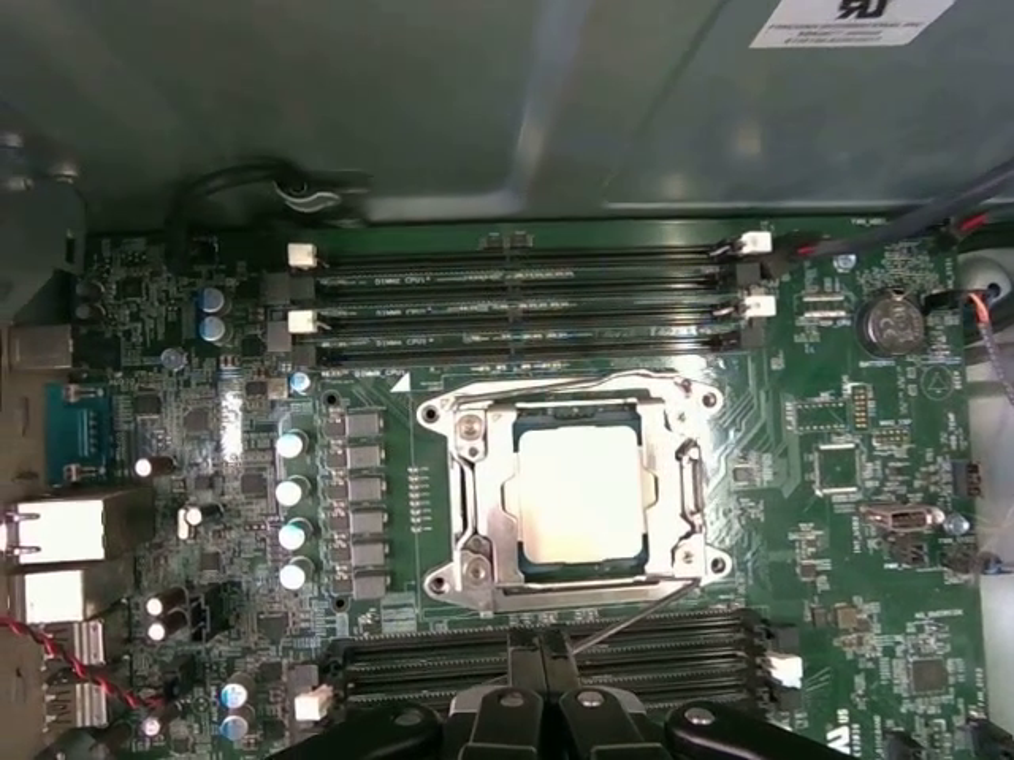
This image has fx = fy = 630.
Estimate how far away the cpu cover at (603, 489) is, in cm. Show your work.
Physical size ≈ 8.5 cm
Opposite edges: (449, 499), (705, 483)
Size in the image = sqrt((705 - 449)^2 + (499 - 483)^2) = 256 px
Distance from the camera = focal length * physical size / size in the image = 630 * 8.5 / 256 = 20.9 cm
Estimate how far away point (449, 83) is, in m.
0.130
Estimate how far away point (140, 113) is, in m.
0.134
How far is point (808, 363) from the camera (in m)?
0.217
